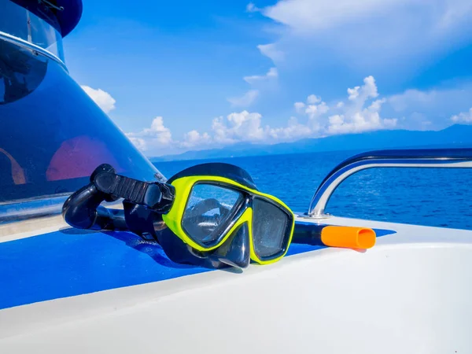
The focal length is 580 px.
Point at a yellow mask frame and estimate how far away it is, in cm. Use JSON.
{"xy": [237, 223], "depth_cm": 68.9}
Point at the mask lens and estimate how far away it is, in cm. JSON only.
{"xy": [209, 212], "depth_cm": 71.3}
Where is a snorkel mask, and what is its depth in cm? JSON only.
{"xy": [190, 215], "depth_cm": 69.0}
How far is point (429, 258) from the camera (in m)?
0.844
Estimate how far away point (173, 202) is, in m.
0.662
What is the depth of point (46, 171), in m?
0.956
